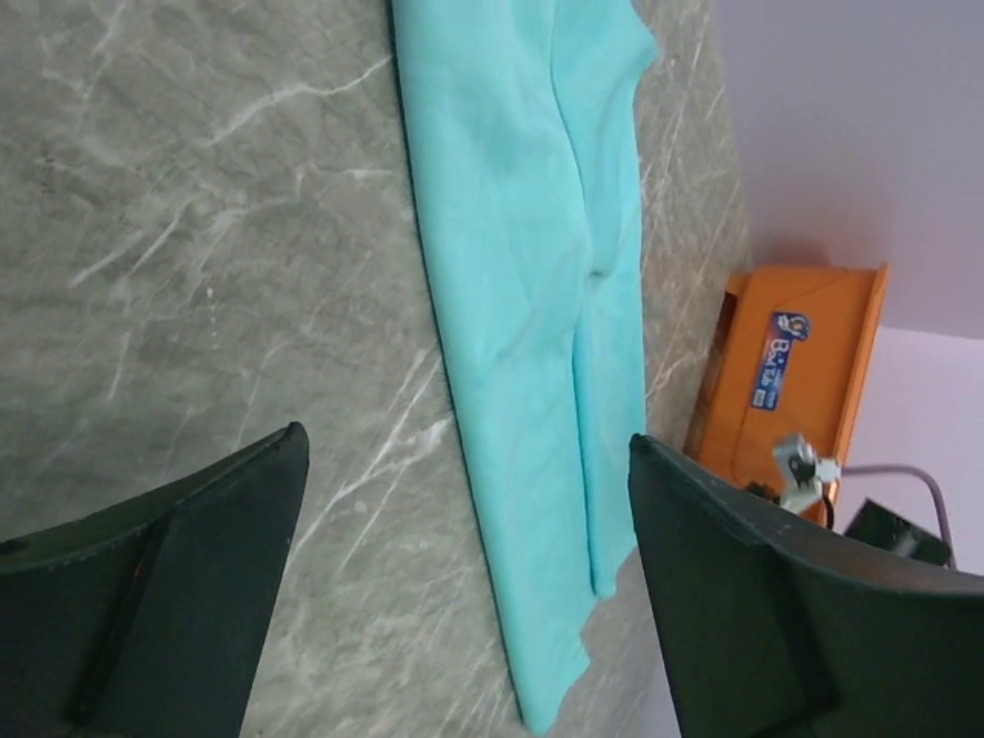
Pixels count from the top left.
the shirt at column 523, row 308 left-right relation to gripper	right
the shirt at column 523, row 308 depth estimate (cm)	32
